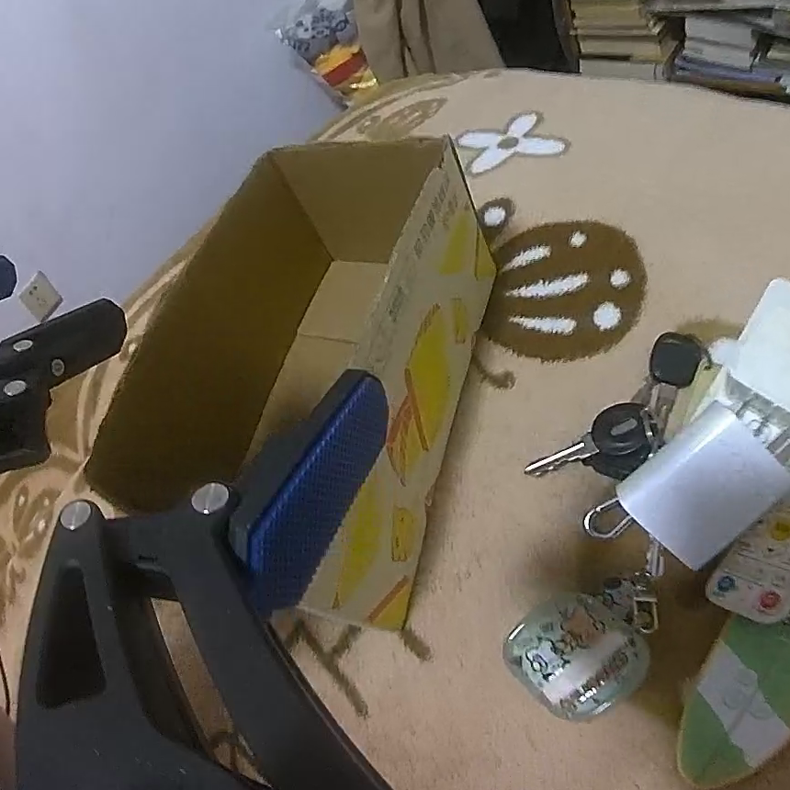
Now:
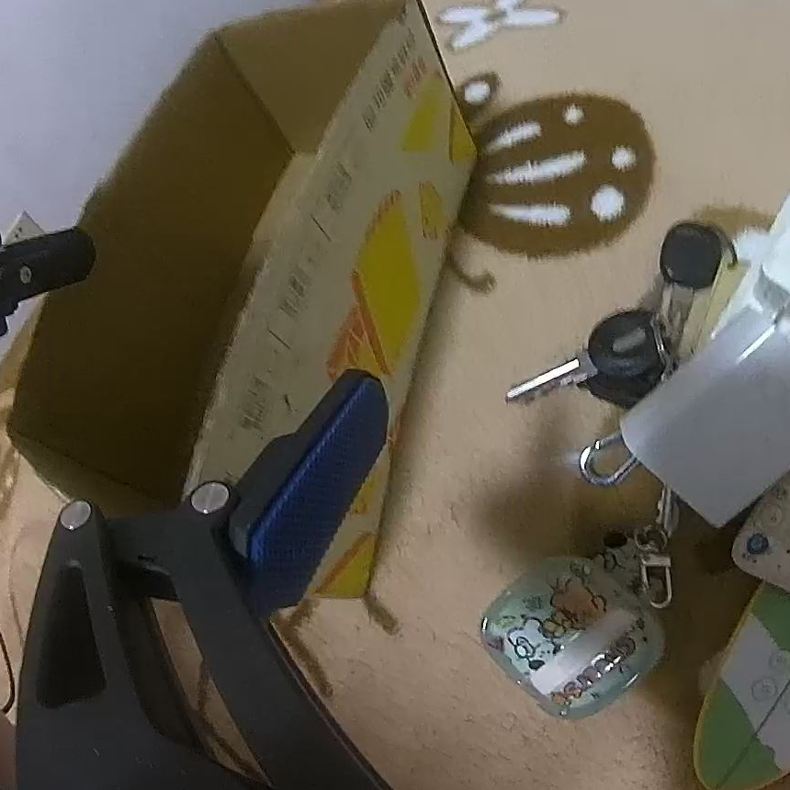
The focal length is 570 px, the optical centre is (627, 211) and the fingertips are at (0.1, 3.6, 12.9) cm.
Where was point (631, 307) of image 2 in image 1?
[626, 401]
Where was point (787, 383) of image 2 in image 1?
[748, 458]
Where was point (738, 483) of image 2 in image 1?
[710, 535]
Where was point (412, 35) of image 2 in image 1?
[448, 177]
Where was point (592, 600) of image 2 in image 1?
[594, 624]
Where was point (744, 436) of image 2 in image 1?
[713, 497]
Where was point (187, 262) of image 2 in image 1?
[244, 351]
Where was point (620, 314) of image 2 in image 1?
[617, 406]
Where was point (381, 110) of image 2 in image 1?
[426, 241]
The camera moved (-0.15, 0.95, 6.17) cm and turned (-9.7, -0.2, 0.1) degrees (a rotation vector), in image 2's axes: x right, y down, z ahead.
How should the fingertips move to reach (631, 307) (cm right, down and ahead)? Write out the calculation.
Same point in image 1: (626, 401)
Lens distortion: small
Without the rotation = (626, 401) rotated by (9.7, 0.2, -0.1) degrees = (628, 299)
Shift in y = 299 - 307 = -8 px, too small to triangulate
Depth ≈ 24.7 cm
Right of the camera = (x - centre x) * depth / focal length = (631 - 627) * 24.7 / 570 = 0.2 cm
Down from the camera = (y - centre y) * depth / focal length = (307 - 211) * 24.7 / 570 = 4.2 cm
From the fingertips = (right, down, depth) - fingertips = (0.2, 4.2, 24.7) - (0.1, 3.6, 12.9) = (0.1, 0.6, 11.8) cm
Would the fingertips close on that exact spot? no
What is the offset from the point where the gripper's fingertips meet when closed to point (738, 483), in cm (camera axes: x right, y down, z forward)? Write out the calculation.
Same point in image 1: (710, 535)
Lens distortion: too large to triangulate
Depth ≈ 17.6 cm
Right of the camera ≈ 3.8 cm
Down from the camera ≈ 9.3 cm
From the fingertips = (right, down, depth) - fingertips = (3.8, 9.3, 17.6) - (0.1, 3.6, 12.9) = (3.7, 5.7, 4.7) cm
Would the fingertips close on that exact spot? no
